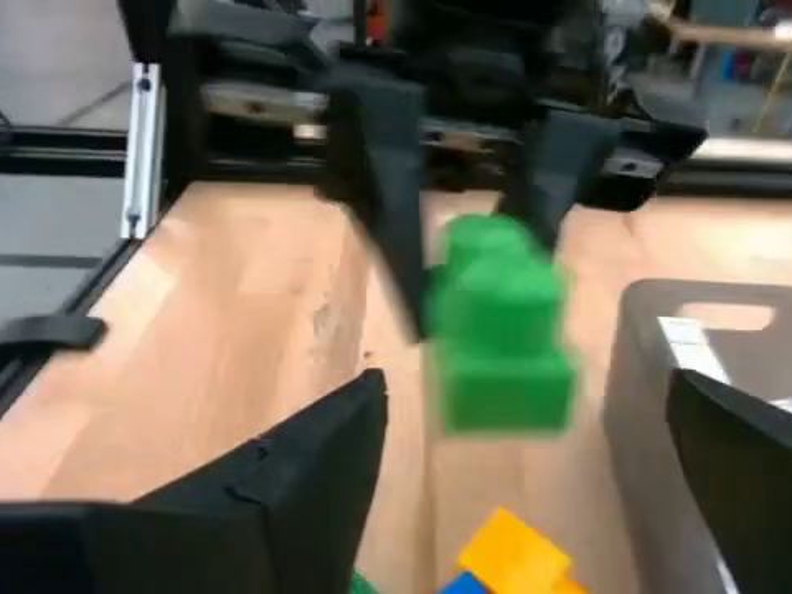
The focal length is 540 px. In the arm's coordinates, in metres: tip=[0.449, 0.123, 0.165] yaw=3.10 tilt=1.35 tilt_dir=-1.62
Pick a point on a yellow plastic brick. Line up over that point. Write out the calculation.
Yellow plastic brick: at (512, 550)
Where the gripper would land: (524, 412)
Offset right in the image ~ 0.008 m (as if seen from straight overhead; perspective puts the point's pixel left of the landing spot)
Offset up in the image ~ 0.043 m (as if seen from straight overhead; perspective puts the point's pixel below the landing spot)
Image right, in the arm's axes = (cos(yaw), sin(yaw)) = (cos(3.10), sin(3.10)) = (-0.999, 0.042)
Image up, in the arm's axes = (-sin(yaw), cos(yaw)) = (-0.042, -0.999)
Move = offset right * image right + offset up * image up = 0.008 * (-0.999, 0.042) + 0.043 * (-0.042, -0.999) = (-0.010, -0.043) m
New position = tip + move = (0.449, 0.123) + (-0.010, -0.043) = (0.439, 0.080) m
Distance to move = sqrt((-0.010)**2 + (-0.043)**2) = 0.044 m
Lined up to begin with (within 0.02 m)? 0.044 >= 0.02, so no
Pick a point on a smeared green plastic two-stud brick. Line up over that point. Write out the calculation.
Smeared green plastic two-stud brick: at (502, 337)
Where the gripper would land: (524, 412)
Offset right in the image ~ -0.005 m
Offset up in the image ~ 0.011 m
Image right, in the arm's axes = (cos(yaw), sin(yaw)) = (cos(3.10), sin(3.10)) = (-0.999, 0.042)
Image up, in the arm's axes = (-sin(yaw), cos(yaw)) = (-0.042, -0.999)
Move = offset right * image right + offset up * image up = -0.005 * (-0.999, 0.042) + 0.011 * (-0.042, -0.999) = (0.005, -0.011) m
New position = tip + move = (0.449, 0.123) + (0.005, -0.011) = (0.454, 0.112) m
Distance to move = sqrt(0.005**2 + (-0.011)**2) = 0.012 m
Lined up to begin with (within 0.02 m)? 0.012 < 0.02, so yes
